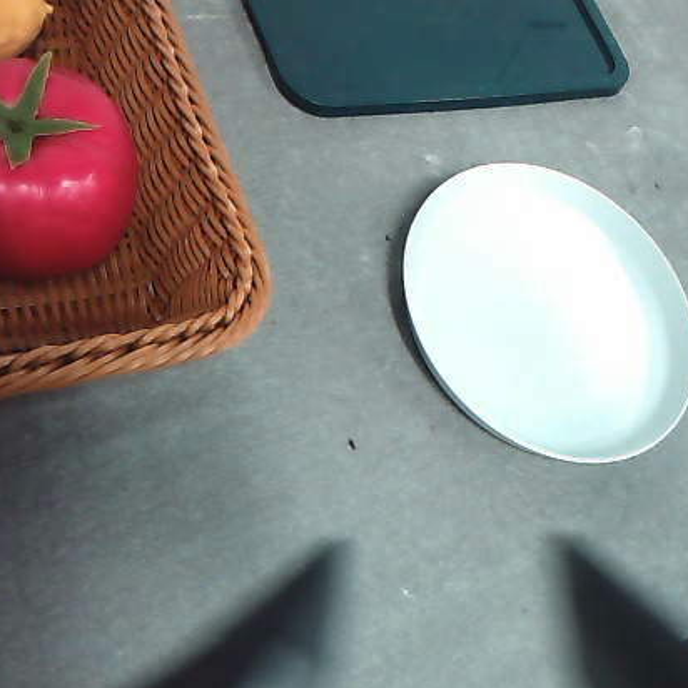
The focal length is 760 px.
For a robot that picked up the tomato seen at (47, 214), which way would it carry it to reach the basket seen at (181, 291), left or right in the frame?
right
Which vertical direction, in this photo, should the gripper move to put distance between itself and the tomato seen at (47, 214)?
down
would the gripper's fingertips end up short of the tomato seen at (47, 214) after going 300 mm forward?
no
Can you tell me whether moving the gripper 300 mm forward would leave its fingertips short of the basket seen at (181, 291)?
no
